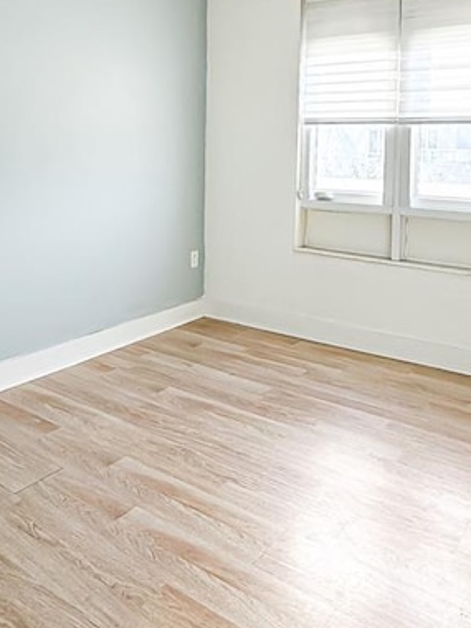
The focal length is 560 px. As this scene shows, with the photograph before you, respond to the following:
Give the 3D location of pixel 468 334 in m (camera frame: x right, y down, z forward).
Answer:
(1.32, 0.08, 3.18)

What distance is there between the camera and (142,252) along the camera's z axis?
3.71 meters

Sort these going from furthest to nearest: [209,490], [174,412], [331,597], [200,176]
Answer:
[200,176], [174,412], [209,490], [331,597]

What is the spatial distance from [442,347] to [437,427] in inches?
29.5

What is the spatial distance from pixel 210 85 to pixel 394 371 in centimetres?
230

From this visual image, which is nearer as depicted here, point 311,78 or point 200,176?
point 311,78

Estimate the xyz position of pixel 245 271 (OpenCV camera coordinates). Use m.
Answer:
(0.08, -0.34, 4.01)

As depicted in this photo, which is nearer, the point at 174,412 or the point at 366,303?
the point at 174,412

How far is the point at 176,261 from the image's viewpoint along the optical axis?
397 cm

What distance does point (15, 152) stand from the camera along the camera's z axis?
9.40 feet

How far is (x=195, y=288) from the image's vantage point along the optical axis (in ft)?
13.8

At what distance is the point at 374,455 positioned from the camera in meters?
2.45

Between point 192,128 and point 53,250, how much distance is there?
4.40ft

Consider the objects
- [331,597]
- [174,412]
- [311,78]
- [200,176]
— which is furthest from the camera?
[200,176]

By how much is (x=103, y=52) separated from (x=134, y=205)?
969 millimetres

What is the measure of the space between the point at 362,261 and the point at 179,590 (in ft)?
7.24

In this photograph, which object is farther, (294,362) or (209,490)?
(294,362)

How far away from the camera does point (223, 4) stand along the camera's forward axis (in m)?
3.55

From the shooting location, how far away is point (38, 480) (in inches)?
91.5

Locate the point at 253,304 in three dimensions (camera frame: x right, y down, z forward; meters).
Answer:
(0.14, -0.11, 4.02)

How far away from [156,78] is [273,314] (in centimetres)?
178

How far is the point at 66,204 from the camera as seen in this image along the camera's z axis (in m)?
3.18

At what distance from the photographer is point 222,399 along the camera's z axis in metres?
2.95
